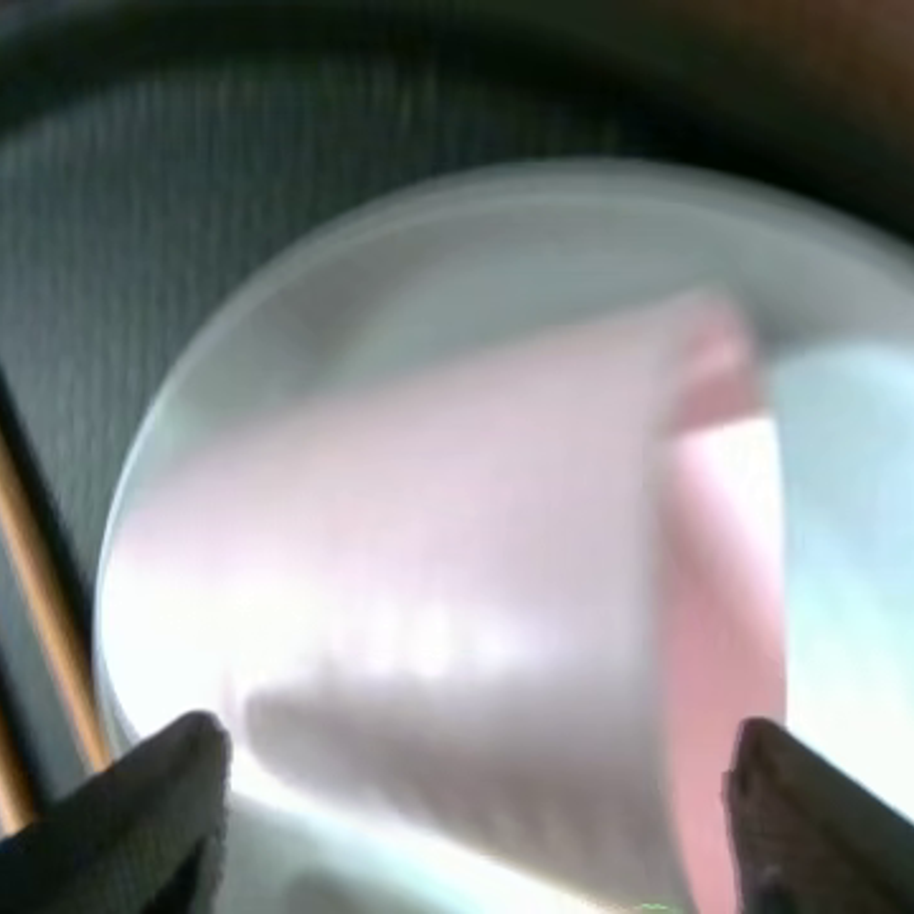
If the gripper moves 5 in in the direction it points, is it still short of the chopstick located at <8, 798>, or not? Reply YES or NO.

NO

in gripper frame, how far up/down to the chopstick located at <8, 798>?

down: 3.8 in

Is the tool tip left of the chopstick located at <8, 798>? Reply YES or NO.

NO

